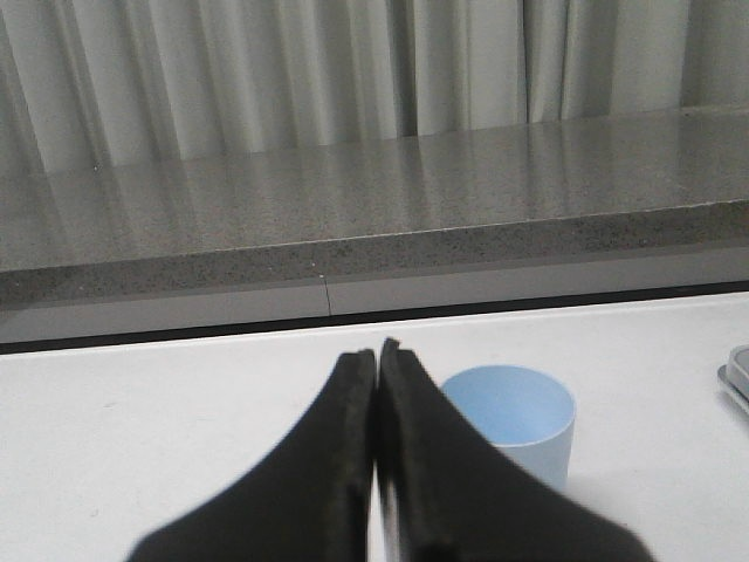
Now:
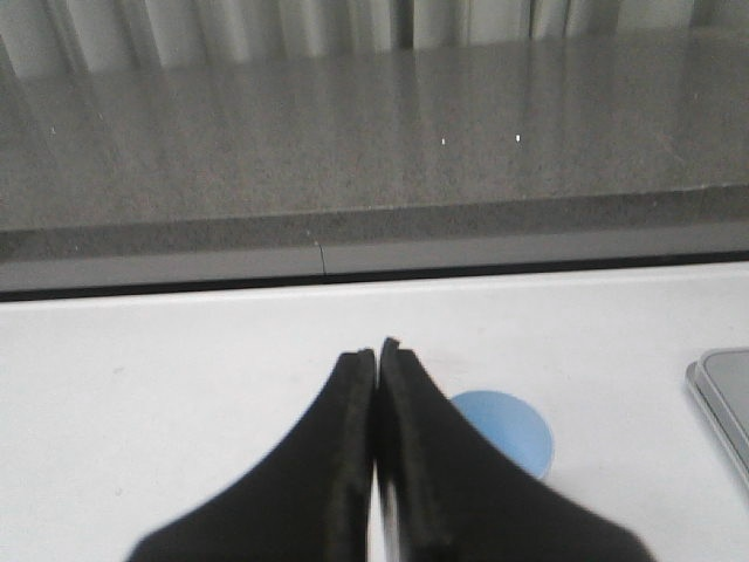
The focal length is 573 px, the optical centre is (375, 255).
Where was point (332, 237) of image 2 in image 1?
[338, 268]
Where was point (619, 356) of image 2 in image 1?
[644, 371]
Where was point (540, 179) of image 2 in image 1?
[544, 208]
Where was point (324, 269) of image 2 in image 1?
[330, 311]
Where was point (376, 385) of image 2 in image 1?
on the gripper
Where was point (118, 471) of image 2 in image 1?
[99, 493]
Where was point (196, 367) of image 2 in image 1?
[192, 398]
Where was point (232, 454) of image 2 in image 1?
[224, 474]
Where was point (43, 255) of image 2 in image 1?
[47, 297]
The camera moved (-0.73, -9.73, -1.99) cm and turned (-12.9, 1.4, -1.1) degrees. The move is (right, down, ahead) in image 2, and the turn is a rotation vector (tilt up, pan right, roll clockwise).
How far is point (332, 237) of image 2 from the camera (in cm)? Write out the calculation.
In image 1: (338, 268)
Lens distortion: small
Corrected for the turn = (338, 268) rotated by (12.9, -1.4, 1.1) degrees = (324, 136)
Disparity in y = 136 - 237 = -101 px
Pixels from centre = 136 - 255 = -119 px
Depth = (focal length · move down - pixels from centre · move ahead) / disparity = (573 · (-9.73) - (-119) · (-1.99)) / (-101) = (-5575.29 - 236.81) / (-101) = -5812.1 / (-101) = 57.5 cm
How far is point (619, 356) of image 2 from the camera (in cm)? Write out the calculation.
In image 1: (644, 371)
Lens distortion: small
Corrected for the turn = (644, 371) rotated by (12.9, -1.4, 1.1) degrees = (621, 245)
Disparity in y = 245 - 356 = -111 px
Pixels from centre = 245 - 255 = -10 px
Depth = (focal length · move down - pixels from centre · move ahead) / disparity = (573 · (-9.73) - (-10) · (-1.99)) / (-111) = (-5575.29 - 19.9) / (-111) = -5595.19 / (-111) = 50.4 cm
